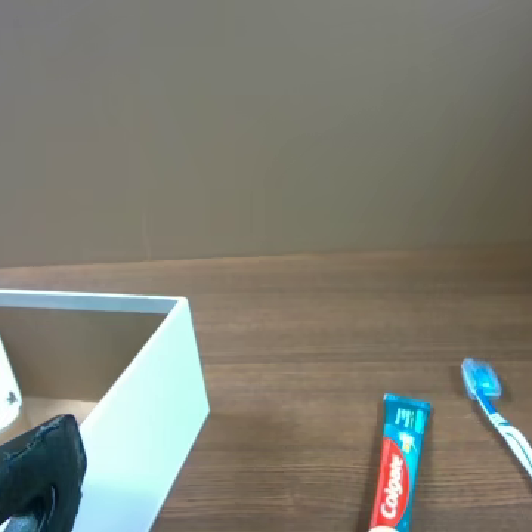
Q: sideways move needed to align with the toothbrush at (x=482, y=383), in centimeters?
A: Best guess: 12.1cm right.
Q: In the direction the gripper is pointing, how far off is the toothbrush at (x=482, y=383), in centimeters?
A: Around 22.9cm to go.
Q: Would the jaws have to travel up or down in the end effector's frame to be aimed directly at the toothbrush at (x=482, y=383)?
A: For pointing at the toothbrush at (x=482, y=383), the required vertical shift in gripper coordinates is down.
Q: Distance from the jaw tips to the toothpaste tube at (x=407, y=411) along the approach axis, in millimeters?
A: Something like 201mm.
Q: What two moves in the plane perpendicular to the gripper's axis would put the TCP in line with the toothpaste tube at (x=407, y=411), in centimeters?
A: To center the toothpaste tube at (x=407, y=411) on the tool axis, the gripper moves 5.8cm right and 17.1cm down.
